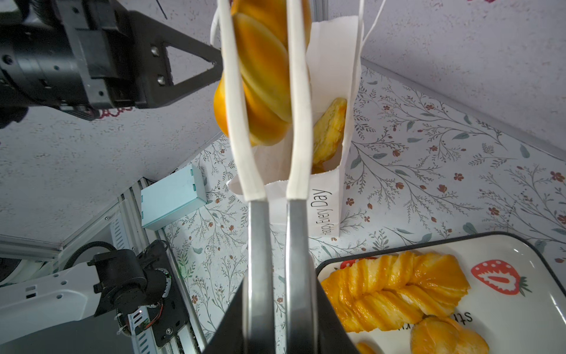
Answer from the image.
Query: Distance from camera: which is greater, pixel (173, 19) or pixel (132, 21)?
Result: pixel (173, 19)
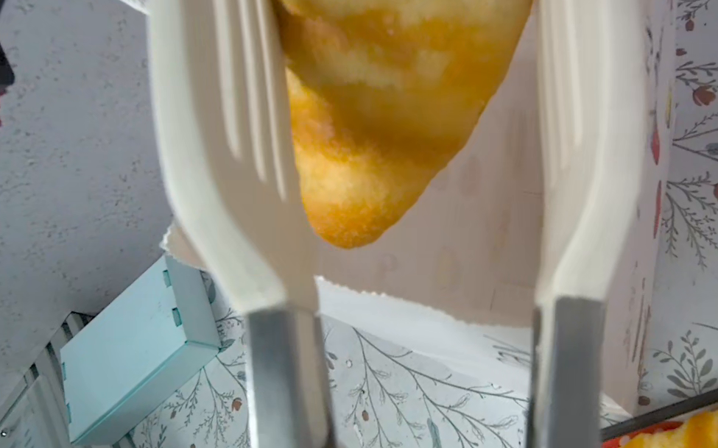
Query: Distance from camera: which is greater, pixel (23, 257) or pixel (28, 48)?
Result: pixel (23, 257)
